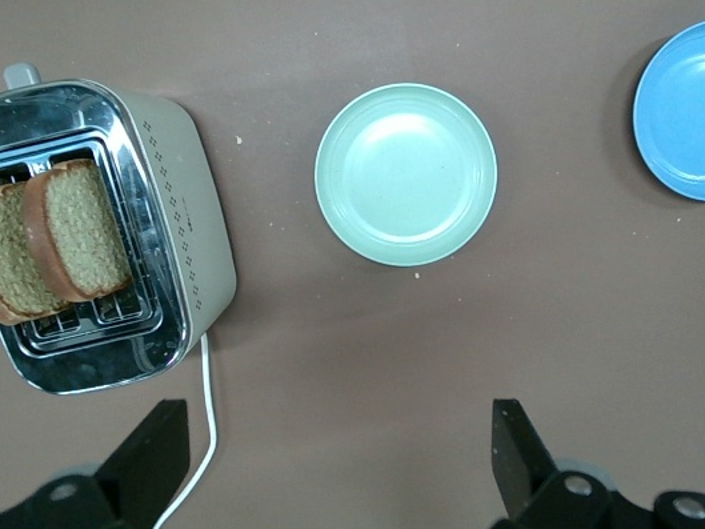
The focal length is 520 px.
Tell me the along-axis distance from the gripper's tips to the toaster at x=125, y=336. Around 248 mm forward.
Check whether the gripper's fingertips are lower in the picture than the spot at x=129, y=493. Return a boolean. False.
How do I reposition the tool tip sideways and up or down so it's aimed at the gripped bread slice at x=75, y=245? Needs 211 mm to the left and 20 mm up to point at the gripped bread slice at x=75, y=245.
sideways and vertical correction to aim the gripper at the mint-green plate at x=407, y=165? Move 46 mm to the right and 80 mm up.
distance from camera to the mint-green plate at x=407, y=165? Estimated at 579 mm.
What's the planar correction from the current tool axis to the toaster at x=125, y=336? The alignment correction needed for the toaster at x=125, y=336 in the gripper's own frame is 192 mm to the left and 59 mm down.
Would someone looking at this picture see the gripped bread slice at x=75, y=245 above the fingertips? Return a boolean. True.
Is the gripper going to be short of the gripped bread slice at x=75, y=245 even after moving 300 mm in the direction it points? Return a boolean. False
